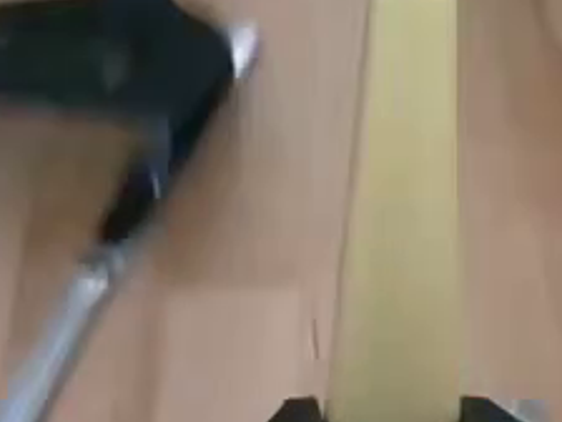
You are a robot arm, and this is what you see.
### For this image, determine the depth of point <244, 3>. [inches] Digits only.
12.8

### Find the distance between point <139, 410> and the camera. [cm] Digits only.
23.4

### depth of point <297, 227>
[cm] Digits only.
26.2

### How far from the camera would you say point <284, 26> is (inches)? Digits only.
12.4

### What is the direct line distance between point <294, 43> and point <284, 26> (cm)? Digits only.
1.0

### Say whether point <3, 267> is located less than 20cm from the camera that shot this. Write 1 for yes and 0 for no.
0

